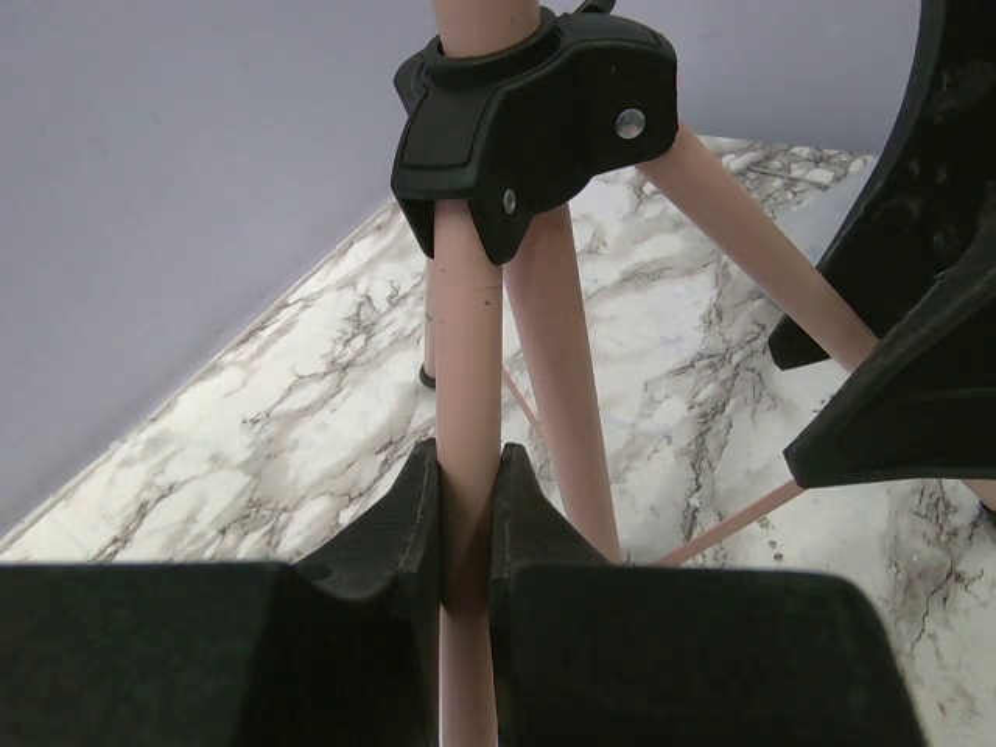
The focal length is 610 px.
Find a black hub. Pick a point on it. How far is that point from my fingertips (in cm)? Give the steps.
Where the fingertips would meet: at (475, 458), depth ~ 14.9 cm
Black hub: at (537, 117), depth ~ 10.9 cm
Forward = object depth - fingertip depth = 10.9 - 14.9 = -4.0 cm
Right of the fingertips ~ 1.3 cm
Down from the fingertips ~ -6.6 cm
Distance = sqrt(forward**2 + right**2 + down**2) = sqrt((-4.0)**2 + 1.3**2 + (-6.6)**2) = 7.8 cm
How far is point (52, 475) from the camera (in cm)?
44.5
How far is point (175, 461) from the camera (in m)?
0.44
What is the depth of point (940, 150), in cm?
16.3
